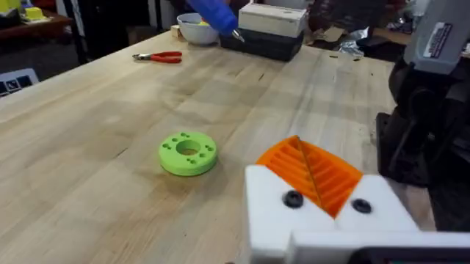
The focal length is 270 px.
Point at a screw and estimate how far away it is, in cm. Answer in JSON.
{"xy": [292, 198], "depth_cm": 11.0}
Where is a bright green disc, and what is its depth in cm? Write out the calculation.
Position in the image: (188, 147)
Opposite edges: (158, 154), (216, 154)
Apparent size = 216 - 158 = 58 px
Actual size ≈ 8.5 cm
Depth = focal length * actual size / apparent size = 270 * 8.5 / 58 = 39.6 cm
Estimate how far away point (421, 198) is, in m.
0.382
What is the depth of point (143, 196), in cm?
35.5
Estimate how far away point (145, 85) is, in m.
0.612
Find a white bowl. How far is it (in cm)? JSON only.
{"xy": [201, 35], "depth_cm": 81.6}
